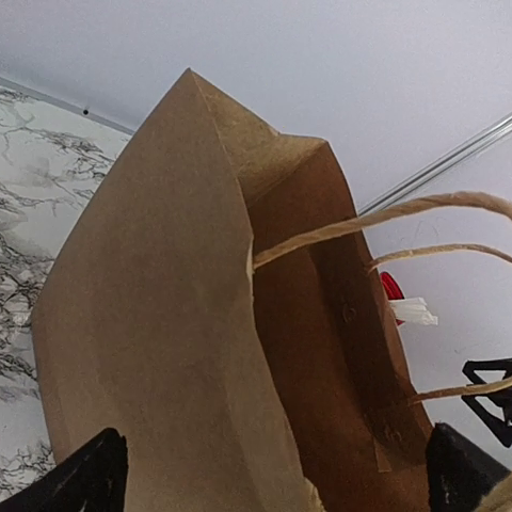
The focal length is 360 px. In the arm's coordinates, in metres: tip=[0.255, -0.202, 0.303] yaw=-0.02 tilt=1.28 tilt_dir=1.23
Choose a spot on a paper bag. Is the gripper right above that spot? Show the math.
Paper bag: at (150, 352)
Spot straight below the gripper: (46, 469)
Gap right in the image ≈ -0.016 m (measured in the arm's xy plane; from this camera angle, the point appears right of the landing spot)
Gap up in the image ≈ 0.046 m
Image right, in the arm's axes = (cos(yaw), sin(yaw)) = (cos(-0.02), sin(-0.02)) = (1.000, -0.020)
Image up, in the arm's axes = (-sin(yaw), cos(yaw)) = (0.020, 1.000)
Move = gap right × image right + gap up × image up = -0.016 × (1.000, -0.020) + 0.046 × (0.020, 1.000) = (-0.015, 0.046) m
New position = tip + move = (0.255, -0.202) + (-0.015, 0.046) = (0.240, -0.156) m
Distance to move = √((-0.015)² + 0.046²) = 0.048 m
Lined up (within 0.02 m)? 0.048 ≥ 0.02, so no
